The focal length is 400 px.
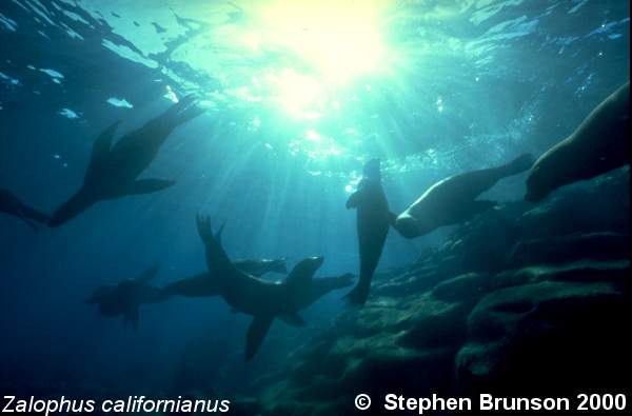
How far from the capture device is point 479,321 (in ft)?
24.7

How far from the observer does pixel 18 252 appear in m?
49.3

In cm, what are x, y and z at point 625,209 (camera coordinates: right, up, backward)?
(887, -3, -1144)

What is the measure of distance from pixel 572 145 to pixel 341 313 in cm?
1456

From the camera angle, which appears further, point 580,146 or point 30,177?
point 30,177

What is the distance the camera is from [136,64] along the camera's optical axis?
1565 cm

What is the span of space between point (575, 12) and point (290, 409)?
1528 cm

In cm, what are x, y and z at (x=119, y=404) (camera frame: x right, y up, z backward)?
(-752, -754, -1527)

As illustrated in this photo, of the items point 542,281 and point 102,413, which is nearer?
point 542,281

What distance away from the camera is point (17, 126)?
21078mm

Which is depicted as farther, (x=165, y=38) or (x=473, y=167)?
(x=473, y=167)

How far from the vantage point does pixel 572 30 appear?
1430 cm

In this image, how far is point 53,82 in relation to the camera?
676 inches

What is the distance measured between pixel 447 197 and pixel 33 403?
53.7 feet

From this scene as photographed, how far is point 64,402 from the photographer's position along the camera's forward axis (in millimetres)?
15094

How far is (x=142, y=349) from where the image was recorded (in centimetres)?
5778

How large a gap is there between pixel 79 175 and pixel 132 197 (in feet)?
19.0

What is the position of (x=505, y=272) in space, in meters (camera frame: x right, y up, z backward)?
(4.80, -1.63, -10.13)

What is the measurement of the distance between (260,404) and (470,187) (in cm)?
920

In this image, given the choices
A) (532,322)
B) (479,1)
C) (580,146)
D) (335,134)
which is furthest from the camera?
(335,134)

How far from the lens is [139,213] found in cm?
3844

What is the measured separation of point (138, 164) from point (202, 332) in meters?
31.7

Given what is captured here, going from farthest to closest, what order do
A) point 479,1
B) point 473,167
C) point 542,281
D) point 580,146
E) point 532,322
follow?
point 473,167 > point 479,1 > point 542,281 > point 532,322 > point 580,146
